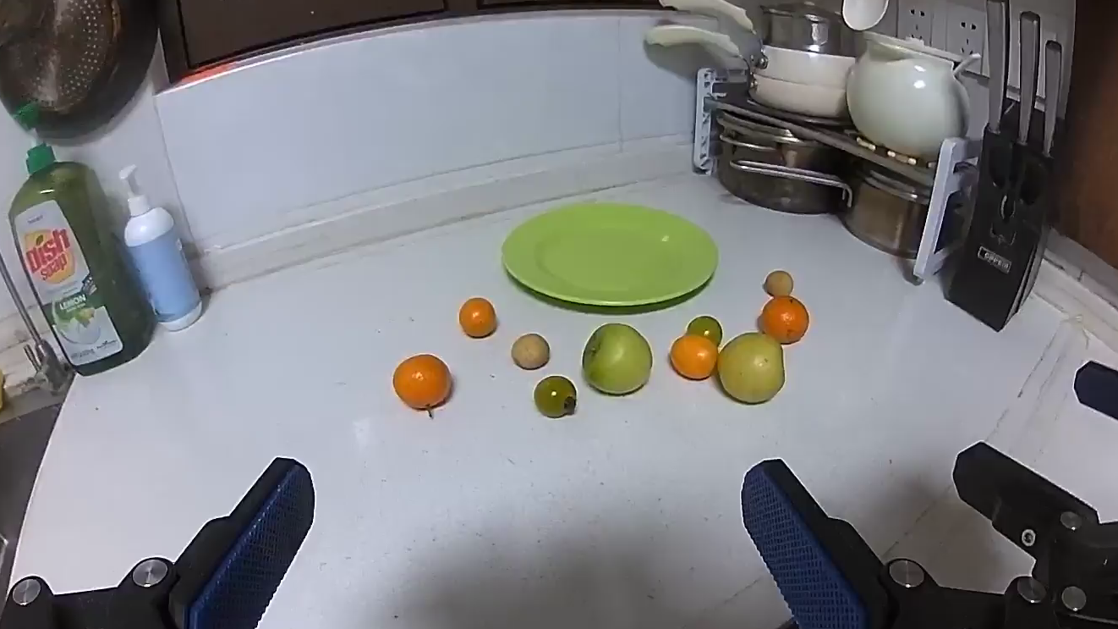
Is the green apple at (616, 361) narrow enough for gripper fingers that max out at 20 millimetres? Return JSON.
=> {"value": false}
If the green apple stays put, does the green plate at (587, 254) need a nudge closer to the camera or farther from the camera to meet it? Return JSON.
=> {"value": "closer"}
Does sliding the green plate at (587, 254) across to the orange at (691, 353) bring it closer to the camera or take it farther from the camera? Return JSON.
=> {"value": "closer"}
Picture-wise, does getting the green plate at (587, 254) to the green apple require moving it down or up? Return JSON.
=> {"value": "down"}
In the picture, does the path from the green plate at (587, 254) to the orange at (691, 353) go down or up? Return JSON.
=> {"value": "down"}
